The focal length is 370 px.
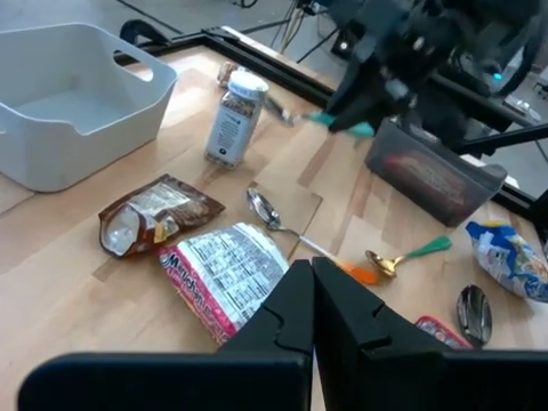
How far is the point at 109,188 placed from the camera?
1.191ft

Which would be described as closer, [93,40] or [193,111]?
[93,40]

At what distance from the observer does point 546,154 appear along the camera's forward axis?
11.673ft

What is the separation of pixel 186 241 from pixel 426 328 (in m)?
0.215

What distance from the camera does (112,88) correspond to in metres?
0.456

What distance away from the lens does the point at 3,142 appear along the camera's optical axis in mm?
298

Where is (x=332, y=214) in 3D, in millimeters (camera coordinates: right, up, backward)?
(74, -11, -469)

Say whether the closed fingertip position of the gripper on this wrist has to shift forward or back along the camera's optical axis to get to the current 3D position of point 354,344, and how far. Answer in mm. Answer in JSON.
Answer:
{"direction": "back", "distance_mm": 48}

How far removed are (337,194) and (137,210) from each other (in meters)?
0.284

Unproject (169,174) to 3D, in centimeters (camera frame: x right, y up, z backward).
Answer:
(-11.6, 3.5, -41.0)

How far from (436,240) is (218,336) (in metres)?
0.363

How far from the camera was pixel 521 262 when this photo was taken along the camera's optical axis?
16.64 inches

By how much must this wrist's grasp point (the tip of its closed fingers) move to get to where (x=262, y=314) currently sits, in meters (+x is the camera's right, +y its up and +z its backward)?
(-0.013, -0.001, 0.039)

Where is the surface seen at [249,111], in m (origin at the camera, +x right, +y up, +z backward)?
(-0.027, 0.105, -0.413)

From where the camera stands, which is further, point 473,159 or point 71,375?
point 473,159

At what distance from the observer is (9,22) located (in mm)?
2278

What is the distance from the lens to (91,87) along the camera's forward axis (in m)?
0.458

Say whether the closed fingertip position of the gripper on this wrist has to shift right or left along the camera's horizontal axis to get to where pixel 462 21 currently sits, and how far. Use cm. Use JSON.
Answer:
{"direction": "right", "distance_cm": 15.2}

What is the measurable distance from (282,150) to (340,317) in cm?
48.4

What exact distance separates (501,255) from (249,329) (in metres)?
0.465

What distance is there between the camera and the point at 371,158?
0.589 meters

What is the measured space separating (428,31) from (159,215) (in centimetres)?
28.6

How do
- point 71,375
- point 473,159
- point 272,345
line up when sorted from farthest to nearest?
point 473,159, point 272,345, point 71,375

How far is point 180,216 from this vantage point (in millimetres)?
353

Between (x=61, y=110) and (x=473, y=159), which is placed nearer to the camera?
(x=61, y=110)

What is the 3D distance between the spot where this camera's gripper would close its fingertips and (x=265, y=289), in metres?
0.163

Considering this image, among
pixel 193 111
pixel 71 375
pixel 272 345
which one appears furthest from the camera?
pixel 193 111
